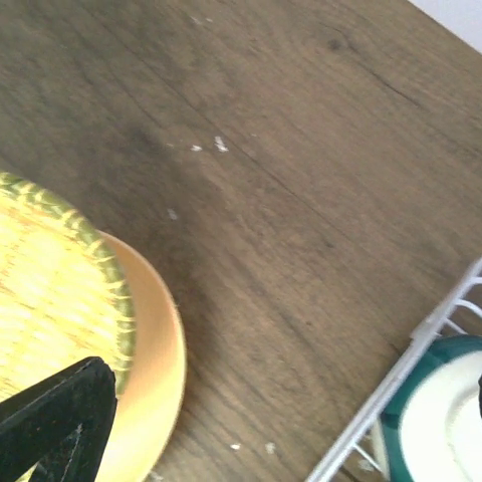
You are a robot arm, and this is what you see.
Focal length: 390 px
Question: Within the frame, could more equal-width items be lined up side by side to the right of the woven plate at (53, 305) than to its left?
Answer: yes

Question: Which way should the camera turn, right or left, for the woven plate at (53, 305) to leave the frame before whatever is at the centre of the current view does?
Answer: right

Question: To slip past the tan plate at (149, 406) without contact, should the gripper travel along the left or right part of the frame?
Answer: right

